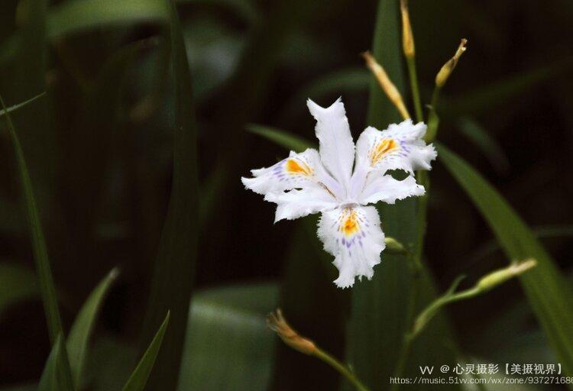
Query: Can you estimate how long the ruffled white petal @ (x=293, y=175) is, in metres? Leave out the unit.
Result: 0.024
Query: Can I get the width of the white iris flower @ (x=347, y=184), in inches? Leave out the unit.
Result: 1.8
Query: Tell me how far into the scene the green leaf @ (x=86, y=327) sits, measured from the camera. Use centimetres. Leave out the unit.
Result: 36.1
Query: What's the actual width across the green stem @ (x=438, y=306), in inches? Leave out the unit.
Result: 0.1
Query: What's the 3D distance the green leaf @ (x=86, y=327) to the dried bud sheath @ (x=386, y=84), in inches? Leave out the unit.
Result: 5.0
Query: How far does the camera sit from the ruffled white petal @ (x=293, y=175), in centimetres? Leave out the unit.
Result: 30.6
